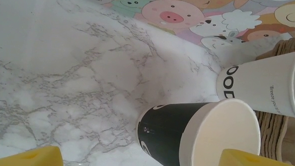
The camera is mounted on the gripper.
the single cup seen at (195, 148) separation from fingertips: 6.2 centimetres
